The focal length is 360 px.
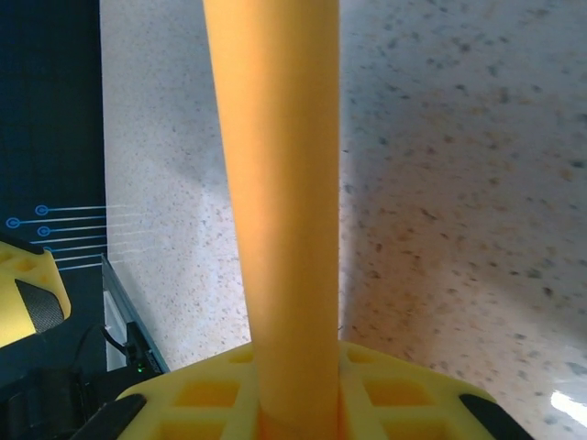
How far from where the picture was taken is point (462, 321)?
0.12 metres

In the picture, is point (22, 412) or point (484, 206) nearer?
point (484, 206)

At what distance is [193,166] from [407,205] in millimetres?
200

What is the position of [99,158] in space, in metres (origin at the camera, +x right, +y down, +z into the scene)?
(-0.327, -0.110, 0.597)

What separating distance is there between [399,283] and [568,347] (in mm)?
55

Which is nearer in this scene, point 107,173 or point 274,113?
point 274,113

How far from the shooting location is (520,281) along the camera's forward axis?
4.13 inches

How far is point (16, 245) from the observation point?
180 mm

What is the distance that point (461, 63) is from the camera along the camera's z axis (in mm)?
113

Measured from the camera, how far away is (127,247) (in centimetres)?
49.9

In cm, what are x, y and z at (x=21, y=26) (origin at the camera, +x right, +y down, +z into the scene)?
(-38.2, -27.6, 49.7)

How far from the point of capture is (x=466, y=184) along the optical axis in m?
0.12

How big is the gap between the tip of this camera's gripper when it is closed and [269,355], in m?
0.04

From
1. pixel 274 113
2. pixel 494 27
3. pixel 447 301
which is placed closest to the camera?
pixel 274 113

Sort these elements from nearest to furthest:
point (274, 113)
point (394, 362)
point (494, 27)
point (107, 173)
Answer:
point (274, 113), point (394, 362), point (494, 27), point (107, 173)

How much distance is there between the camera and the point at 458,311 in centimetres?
12.1

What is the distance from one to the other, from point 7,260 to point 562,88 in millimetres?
228

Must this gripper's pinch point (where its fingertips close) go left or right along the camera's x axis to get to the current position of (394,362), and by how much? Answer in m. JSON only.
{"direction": "right", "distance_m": 0.019}

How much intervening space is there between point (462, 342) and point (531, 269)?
0.04 meters

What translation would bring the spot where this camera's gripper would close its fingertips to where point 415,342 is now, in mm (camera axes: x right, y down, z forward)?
(45, 10, 43)

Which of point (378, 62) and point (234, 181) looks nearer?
point (234, 181)

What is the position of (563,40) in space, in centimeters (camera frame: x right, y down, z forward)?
(6.9, -4.7, 9.2)

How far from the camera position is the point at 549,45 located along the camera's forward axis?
0.09 m

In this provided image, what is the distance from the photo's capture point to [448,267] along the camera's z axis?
122mm

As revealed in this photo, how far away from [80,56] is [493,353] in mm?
654

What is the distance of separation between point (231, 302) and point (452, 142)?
0.616ft

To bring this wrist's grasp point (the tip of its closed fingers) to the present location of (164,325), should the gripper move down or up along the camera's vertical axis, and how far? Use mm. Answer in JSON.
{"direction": "down", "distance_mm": 78}
